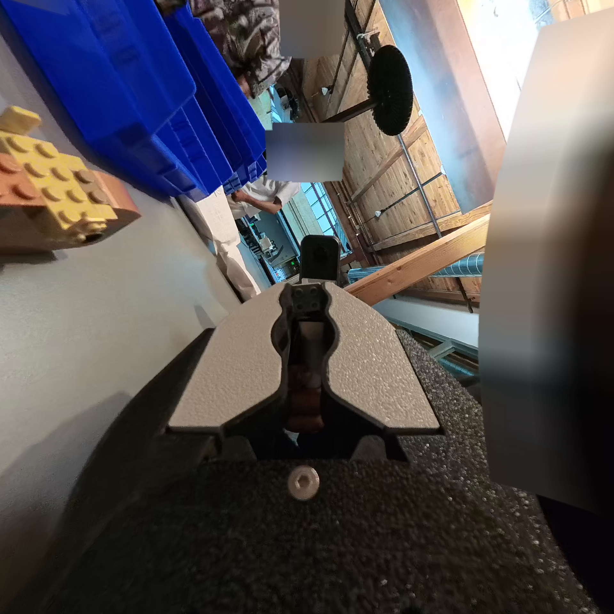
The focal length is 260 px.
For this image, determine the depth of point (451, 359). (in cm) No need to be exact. 336
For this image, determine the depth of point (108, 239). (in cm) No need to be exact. 18
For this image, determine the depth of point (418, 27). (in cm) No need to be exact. 192
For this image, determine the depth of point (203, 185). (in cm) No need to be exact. 40
